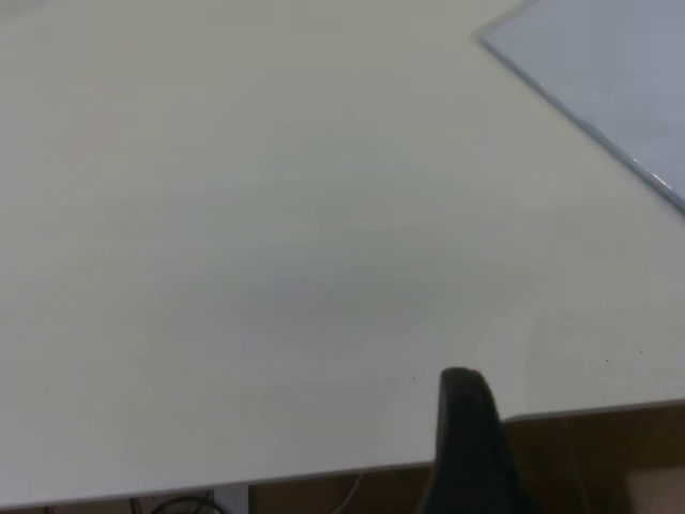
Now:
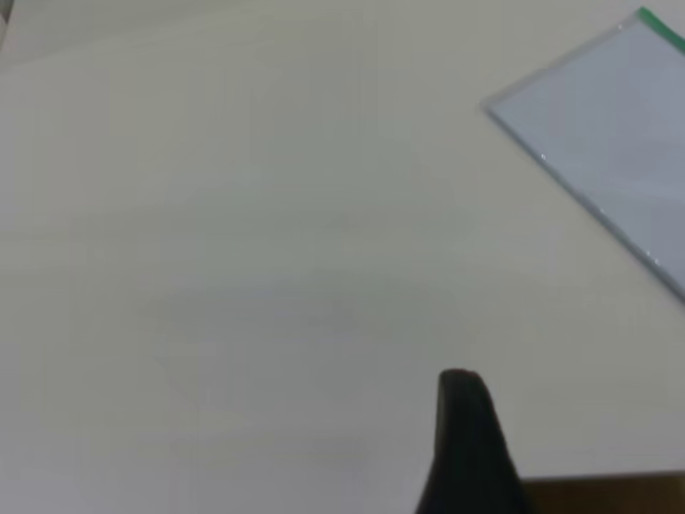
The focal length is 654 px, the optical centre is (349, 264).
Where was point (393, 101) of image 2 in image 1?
[382, 37]
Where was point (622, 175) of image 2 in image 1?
[626, 98]
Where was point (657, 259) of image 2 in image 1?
[666, 183]
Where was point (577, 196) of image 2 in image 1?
[580, 123]
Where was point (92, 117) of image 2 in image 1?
[70, 74]
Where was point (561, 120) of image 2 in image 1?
[559, 46]
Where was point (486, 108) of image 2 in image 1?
[480, 39]
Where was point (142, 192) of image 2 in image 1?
[127, 147]
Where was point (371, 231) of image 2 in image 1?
[367, 173]
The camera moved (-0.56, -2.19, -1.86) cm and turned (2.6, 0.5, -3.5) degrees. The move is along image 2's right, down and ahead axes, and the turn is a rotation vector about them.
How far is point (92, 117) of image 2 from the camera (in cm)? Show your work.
Same point in image 1: (70, 74)
Lens distortion: small
With the camera's turn undone = (70, 74) rotated by (-2.6, -0.5, 3.5) degrees = (78, 89)
Disparity in y = 89 − 117 = -28 px
Pixels from centre = 89 − 264 = -175 px
Depth = (focal length × move down − pixels from centre × move ahead) / disparity = (654 × (-2.19) − (-175) × (-1.86)) / (-28) = (-1432.26 − 325.5) / (-28) = -1757.76 / (-28) = 62.8 cm
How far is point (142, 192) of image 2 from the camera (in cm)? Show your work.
Same point in image 1: (127, 147)
Lens distortion: small
With the camera's turn undone = (127, 147) rotated by (-2.6, -0.5, 3.5) degrees = (129, 164)
Disparity in y = 164 − 192 = -28 px
Pixels from centre = 164 − 264 = -100 px
Depth = (focal length × move down − pixels from centre × move ahead) / disparity = (654 × (-2.19) − (-100) × (-1.86)) / (-28) = (-1432.26 − 186) / (-28) = -1618.26 / (-28) = 57.8 cm
